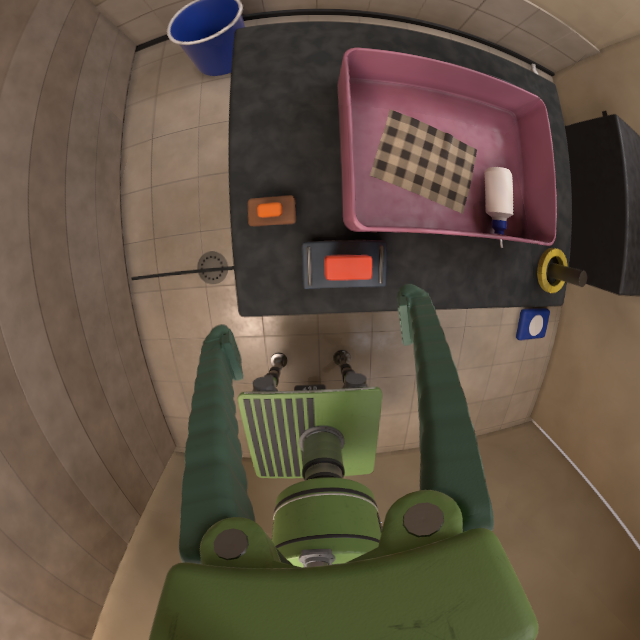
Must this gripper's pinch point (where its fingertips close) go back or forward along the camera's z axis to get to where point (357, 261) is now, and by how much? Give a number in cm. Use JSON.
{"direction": "forward", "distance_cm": 26.7}

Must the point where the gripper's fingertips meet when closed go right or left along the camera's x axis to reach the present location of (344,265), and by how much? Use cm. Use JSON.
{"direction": "right", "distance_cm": 4.9}

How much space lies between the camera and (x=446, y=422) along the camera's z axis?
7.9 cm

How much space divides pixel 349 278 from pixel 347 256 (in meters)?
0.042

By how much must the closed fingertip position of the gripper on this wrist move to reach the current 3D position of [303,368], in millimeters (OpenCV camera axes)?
(-92, 275, 1332)

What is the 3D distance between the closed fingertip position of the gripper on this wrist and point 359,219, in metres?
0.397

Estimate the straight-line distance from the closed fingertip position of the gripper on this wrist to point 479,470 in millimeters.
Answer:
186

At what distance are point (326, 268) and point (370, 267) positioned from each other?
0.083 metres

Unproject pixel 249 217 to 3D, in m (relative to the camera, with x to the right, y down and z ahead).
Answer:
(-0.146, -0.212, 0.528)

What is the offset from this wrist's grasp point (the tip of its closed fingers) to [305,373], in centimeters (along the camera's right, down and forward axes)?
(-8.2, 30.7, 134.3)

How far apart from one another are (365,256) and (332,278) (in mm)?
76

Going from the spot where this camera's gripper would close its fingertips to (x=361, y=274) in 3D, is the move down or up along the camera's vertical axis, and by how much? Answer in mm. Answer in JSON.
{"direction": "up", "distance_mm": 91}

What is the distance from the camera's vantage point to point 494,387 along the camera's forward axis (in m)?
1.685

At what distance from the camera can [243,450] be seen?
5.803ft

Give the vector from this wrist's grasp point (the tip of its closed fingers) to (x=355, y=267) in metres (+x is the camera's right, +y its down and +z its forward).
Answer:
(0.070, -0.104, 0.271)

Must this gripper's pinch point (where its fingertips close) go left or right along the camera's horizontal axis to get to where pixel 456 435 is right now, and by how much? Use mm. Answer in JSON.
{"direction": "right", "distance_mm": 45}

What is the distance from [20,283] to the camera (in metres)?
0.559

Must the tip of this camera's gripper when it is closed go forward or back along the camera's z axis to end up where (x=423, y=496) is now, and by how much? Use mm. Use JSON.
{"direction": "back", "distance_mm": 182}

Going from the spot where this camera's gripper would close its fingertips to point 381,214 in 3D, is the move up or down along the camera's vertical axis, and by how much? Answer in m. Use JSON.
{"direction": "up", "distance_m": 0.233}

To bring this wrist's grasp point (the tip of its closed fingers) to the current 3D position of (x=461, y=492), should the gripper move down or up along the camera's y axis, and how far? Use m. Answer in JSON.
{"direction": "down", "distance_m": 0.038}
